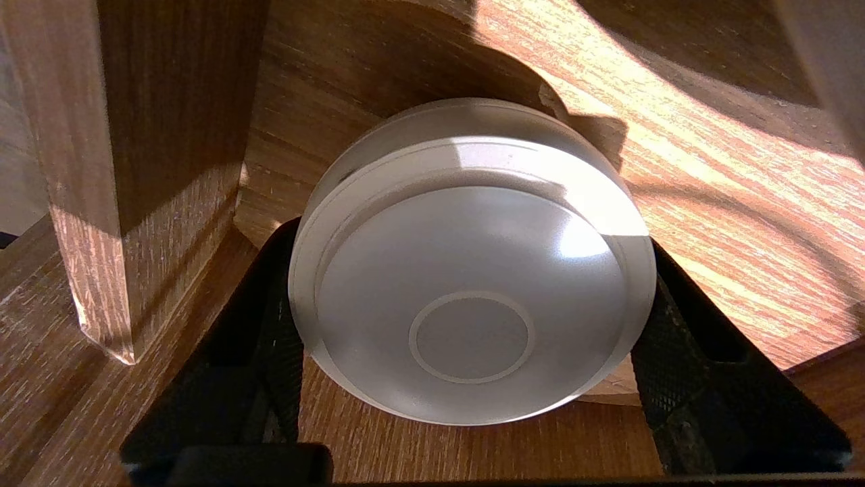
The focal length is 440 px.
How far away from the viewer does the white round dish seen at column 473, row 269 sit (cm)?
8 cm
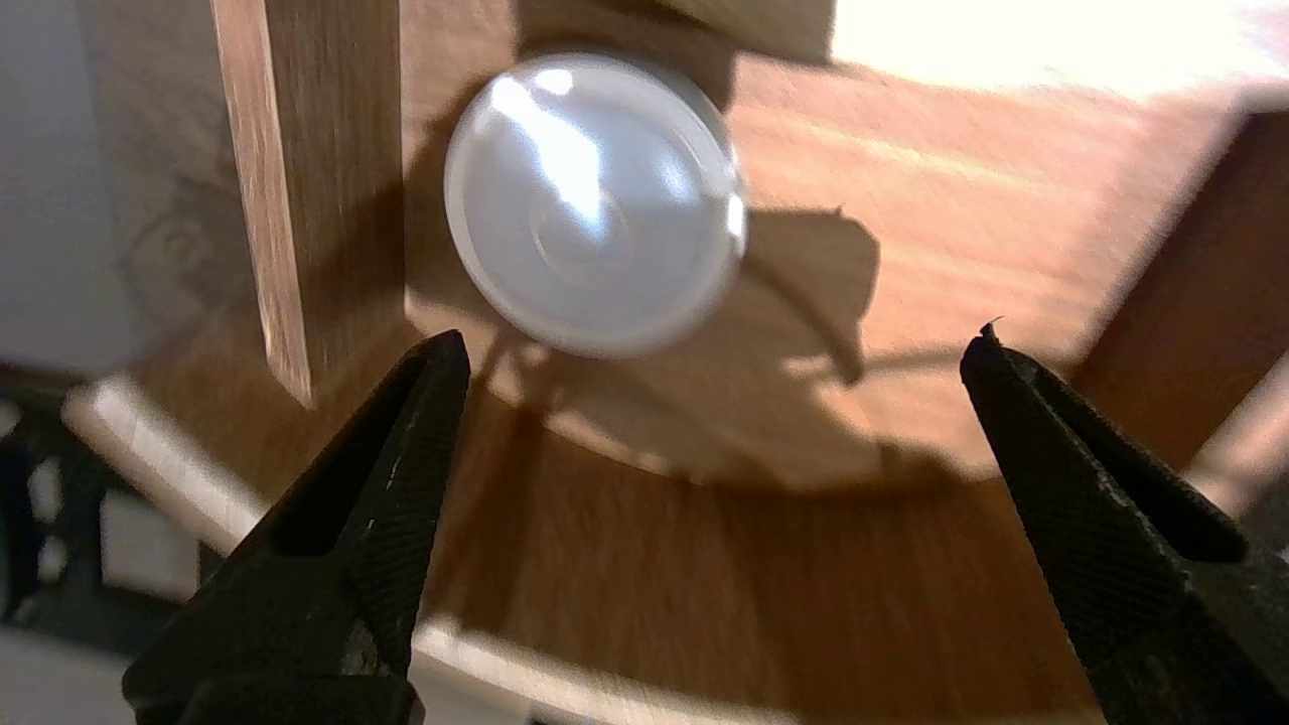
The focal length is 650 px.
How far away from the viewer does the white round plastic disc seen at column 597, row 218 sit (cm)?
20 cm
